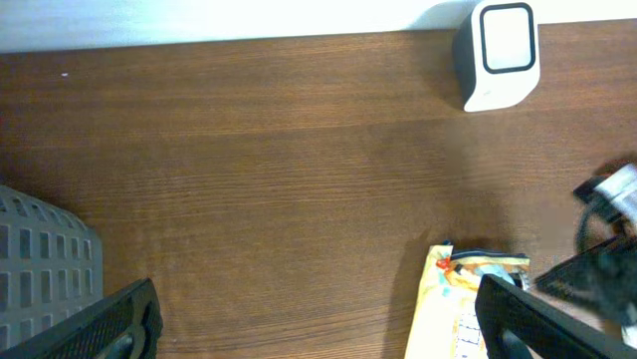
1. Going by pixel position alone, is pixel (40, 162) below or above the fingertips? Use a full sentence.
In the picture, pixel (40, 162) is above the fingertips.
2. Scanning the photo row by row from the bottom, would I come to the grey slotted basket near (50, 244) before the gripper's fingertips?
Nope.
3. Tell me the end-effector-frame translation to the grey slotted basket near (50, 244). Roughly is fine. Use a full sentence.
The fingertips will meet the grey slotted basket near (50, 244) after a gripper-frame move of 26 cm left, 12 cm down and 17 cm forward.
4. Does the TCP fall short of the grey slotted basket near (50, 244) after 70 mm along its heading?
yep
